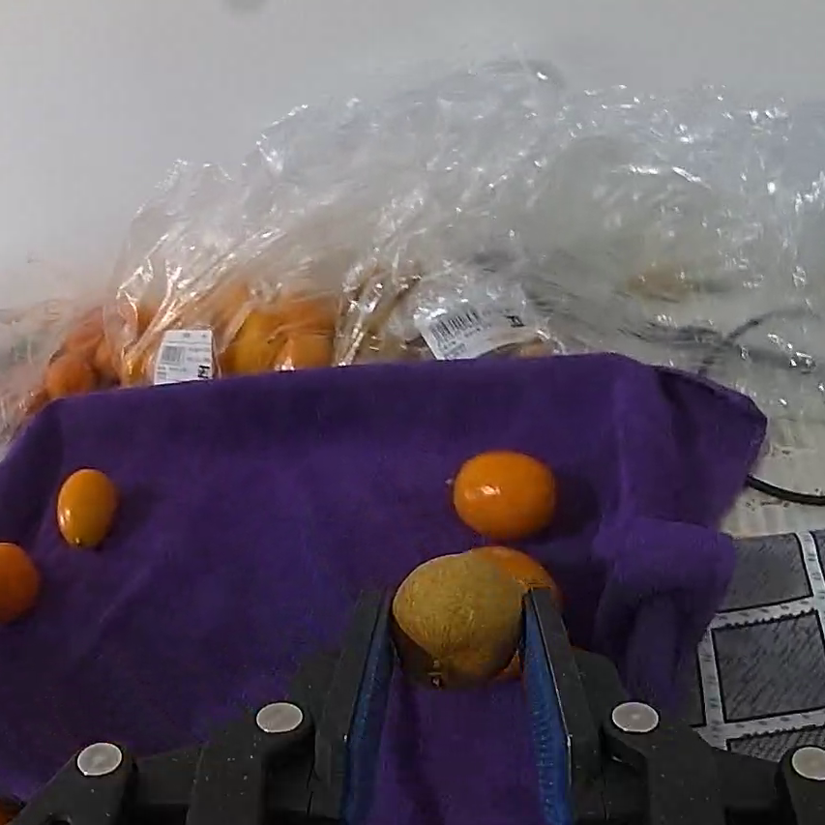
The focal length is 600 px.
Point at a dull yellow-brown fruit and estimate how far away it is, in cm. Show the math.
Pixel: (451, 618)
Endpoints: (452, 554), (465, 685)
Size in the image = √((465 - 452)² + (685 - 554)²) = 132 px
Actual size ≈ 2.6 cm
Depth = focal length · actual size / size in the image = 600 · 2.6 / 132 = 11.8 cm
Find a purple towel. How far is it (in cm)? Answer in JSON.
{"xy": [272, 492], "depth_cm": 25.4}
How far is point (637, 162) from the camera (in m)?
0.255
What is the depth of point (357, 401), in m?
0.258
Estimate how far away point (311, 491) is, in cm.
25.0
